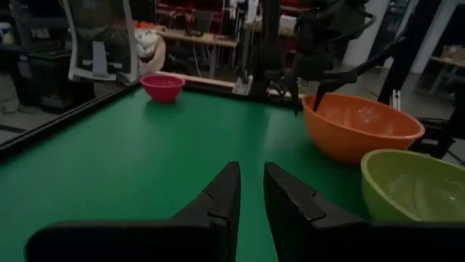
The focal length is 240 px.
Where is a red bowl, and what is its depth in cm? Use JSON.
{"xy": [162, 86], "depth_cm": 60.2}
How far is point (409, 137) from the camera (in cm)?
37.4
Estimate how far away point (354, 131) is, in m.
0.378
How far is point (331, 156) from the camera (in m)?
0.455
